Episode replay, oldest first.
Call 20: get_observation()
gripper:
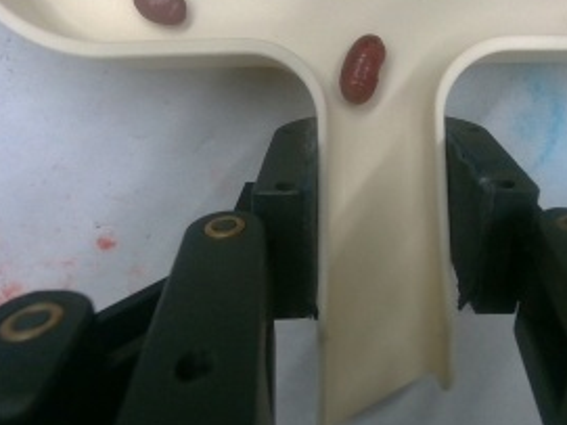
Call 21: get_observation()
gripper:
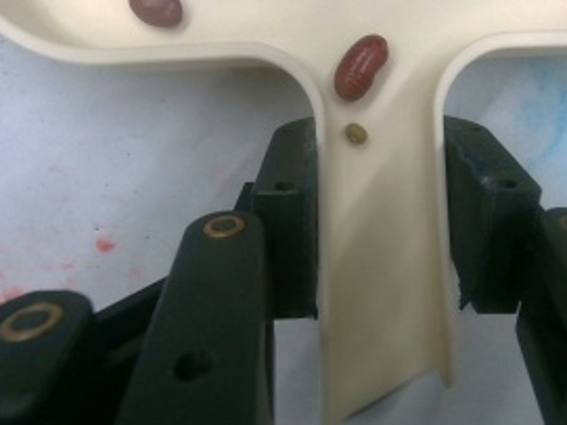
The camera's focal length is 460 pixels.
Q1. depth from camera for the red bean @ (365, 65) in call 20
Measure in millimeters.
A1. 96 millimetres

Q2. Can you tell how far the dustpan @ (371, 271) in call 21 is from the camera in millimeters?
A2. 100 millimetres

